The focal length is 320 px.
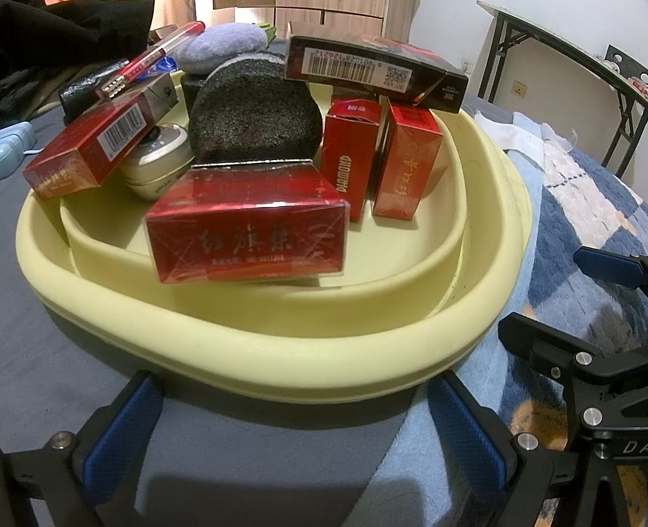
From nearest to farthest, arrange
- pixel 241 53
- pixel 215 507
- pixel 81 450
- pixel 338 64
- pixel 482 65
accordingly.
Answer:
pixel 81 450
pixel 215 507
pixel 338 64
pixel 241 53
pixel 482 65

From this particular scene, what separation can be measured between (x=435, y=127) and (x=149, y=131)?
142mm

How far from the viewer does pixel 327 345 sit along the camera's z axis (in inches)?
3.03

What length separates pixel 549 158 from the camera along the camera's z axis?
9.66 inches

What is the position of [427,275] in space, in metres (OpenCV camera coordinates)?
(0.037, 0.004, 0.110)

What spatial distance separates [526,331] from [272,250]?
0.360ft

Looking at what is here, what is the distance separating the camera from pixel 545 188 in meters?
0.208

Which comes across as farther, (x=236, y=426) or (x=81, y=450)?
(x=236, y=426)

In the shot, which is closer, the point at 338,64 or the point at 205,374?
the point at 205,374

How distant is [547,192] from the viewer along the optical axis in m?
0.204

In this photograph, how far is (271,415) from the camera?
0.099 m

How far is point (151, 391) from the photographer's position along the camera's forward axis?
8.9 centimetres

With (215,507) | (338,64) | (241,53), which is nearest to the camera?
(215,507)

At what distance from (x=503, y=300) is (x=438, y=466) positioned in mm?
63

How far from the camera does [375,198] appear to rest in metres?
0.156

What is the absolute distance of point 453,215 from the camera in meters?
0.135

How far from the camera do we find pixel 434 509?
0.260 ft

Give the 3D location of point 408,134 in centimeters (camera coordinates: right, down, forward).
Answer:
(3.7, -5.5, 12.4)

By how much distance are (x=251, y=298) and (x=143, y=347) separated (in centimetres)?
3.5

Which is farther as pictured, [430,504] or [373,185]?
[373,185]

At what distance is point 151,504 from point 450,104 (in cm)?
21.2

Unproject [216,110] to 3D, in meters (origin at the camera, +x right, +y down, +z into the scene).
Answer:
(-0.047, -0.071, 0.126)

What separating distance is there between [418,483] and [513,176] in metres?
0.162
